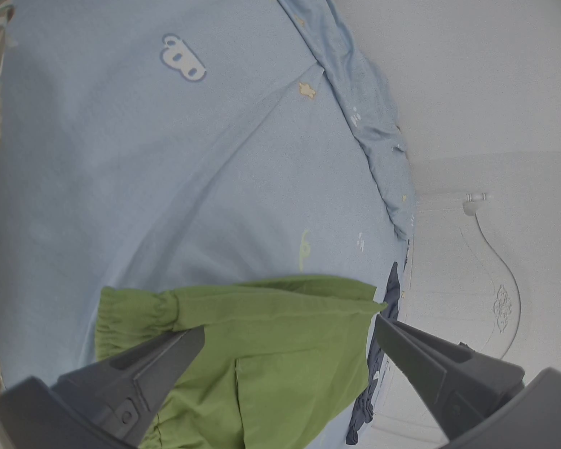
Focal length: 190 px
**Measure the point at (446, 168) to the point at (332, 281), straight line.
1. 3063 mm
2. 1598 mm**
2

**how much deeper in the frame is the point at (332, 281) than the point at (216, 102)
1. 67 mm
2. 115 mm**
2

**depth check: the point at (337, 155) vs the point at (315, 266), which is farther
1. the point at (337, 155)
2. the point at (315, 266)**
1

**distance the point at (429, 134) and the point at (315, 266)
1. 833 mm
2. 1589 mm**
2

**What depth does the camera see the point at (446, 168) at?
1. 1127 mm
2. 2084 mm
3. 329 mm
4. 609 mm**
1

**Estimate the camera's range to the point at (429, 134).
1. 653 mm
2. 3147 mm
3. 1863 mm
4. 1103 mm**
4

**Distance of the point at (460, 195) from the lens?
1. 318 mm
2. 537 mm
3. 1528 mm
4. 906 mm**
4

